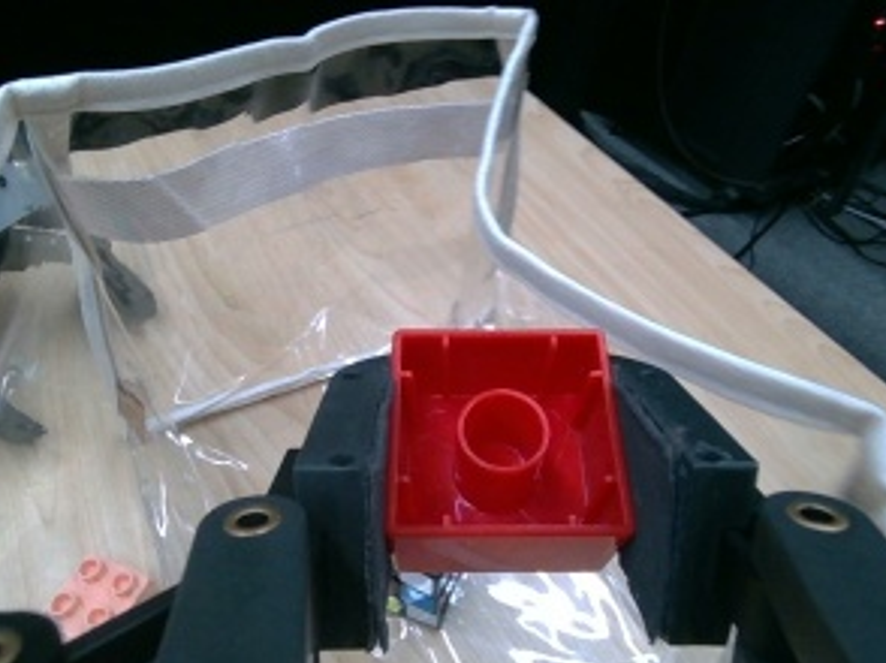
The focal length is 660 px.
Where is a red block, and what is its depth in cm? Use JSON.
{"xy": [507, 495], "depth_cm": 9.3}
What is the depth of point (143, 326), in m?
0.392
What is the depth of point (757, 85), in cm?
142.9
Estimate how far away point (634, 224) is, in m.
0.505
